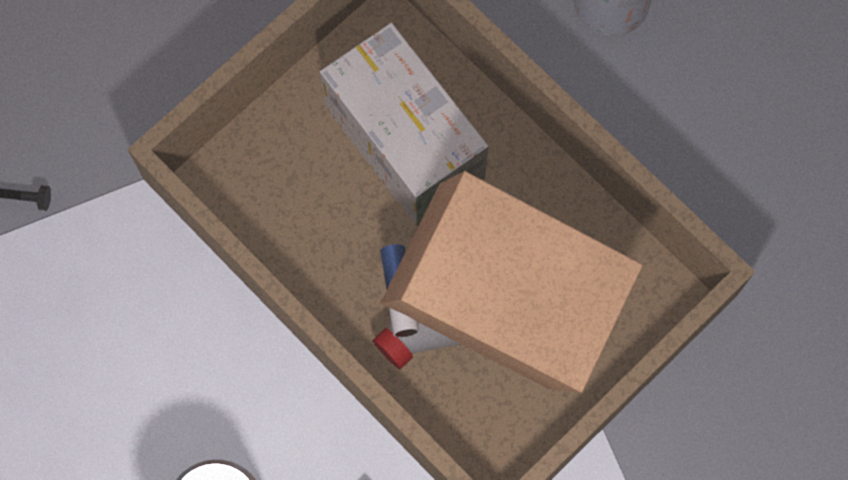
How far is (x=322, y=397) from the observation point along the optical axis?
1265 millimetres

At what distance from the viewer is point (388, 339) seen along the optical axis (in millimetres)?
1226

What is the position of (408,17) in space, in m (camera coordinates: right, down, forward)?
(-0.012, -0.175, 1.342)

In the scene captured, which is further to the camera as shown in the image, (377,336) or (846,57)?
(846,57)

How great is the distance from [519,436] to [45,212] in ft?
1.312

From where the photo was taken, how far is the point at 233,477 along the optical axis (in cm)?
112.7

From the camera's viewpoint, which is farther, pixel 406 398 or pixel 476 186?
pixel 406 398

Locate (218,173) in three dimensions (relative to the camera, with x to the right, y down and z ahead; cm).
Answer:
(-15.8, -5.1, 130.8)

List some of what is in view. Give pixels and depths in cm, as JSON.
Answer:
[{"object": "box", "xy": [401, 119], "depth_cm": 123.5}]

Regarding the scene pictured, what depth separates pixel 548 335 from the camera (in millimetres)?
1131

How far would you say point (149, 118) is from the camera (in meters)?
1.325

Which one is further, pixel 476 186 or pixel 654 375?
pixel 654 375

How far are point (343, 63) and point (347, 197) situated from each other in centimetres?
11.2

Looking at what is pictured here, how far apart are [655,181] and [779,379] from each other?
0.591 feet

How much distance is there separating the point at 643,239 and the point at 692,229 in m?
0.078

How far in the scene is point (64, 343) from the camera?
127.6 cm

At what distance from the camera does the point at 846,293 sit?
1.286m

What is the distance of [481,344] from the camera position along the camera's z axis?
1.145 m
